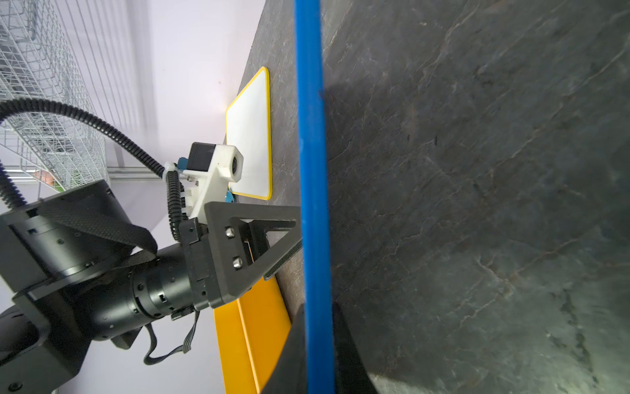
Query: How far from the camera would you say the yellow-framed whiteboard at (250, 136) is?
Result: approximately 422 mm
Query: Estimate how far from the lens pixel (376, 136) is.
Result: approximately 181 mm
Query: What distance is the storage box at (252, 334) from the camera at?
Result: approximately 272 mm
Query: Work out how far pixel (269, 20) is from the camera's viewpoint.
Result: approximately 334 mm
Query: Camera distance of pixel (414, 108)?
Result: approximately 153 mm
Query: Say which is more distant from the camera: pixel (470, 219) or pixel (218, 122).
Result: pixel (218, 122)
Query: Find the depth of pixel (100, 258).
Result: approximately 148 mm
